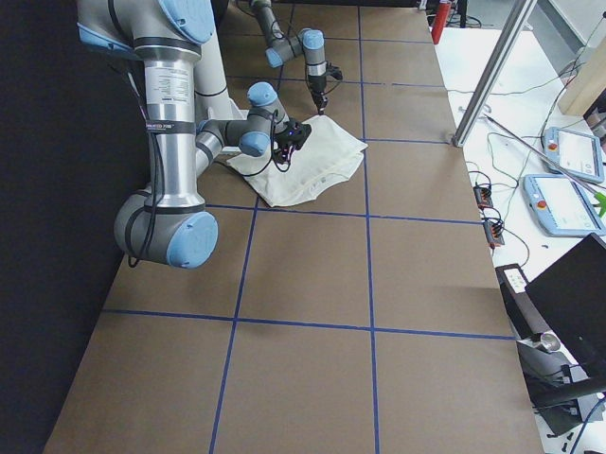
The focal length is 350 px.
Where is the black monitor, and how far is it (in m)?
(569, 296), 0.868 m
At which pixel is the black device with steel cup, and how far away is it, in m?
(555, 382), 0.978 m
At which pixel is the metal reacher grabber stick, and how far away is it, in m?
(593, 183), 1.449 m
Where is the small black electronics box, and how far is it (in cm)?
(482, 194), 137.7 cm
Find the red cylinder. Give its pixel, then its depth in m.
(443, 13), 1.966 m
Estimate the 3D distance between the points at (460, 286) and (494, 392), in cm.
29.8
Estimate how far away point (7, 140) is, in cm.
71.4
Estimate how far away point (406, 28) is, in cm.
199.3
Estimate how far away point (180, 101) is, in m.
0.633
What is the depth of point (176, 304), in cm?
104.4
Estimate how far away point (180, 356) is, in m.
0.959
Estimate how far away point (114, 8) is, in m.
0.602
